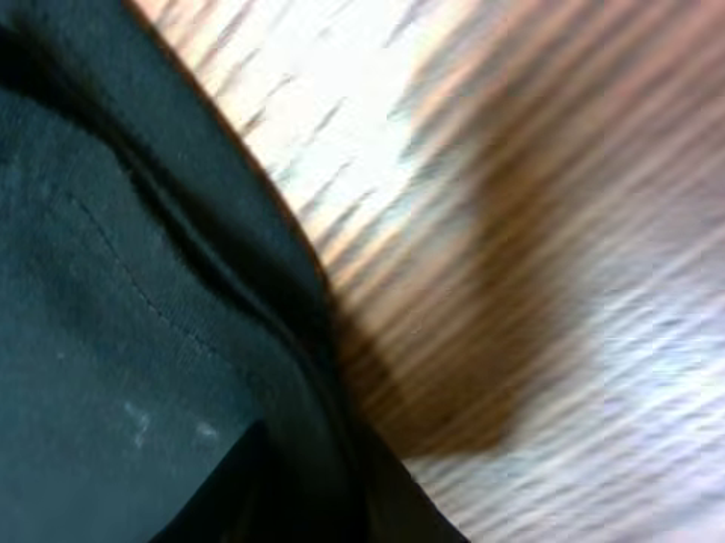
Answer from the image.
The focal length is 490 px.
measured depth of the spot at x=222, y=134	8.1 cm.
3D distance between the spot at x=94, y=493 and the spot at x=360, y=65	11.0 cm.
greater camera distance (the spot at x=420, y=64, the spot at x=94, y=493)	The spot at x=94, y=493.
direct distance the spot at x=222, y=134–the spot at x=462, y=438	7.0 cm.
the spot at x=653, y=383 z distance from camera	8.6 cm.
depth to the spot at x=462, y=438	9.3 cm.
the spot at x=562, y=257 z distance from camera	8.1 cm.
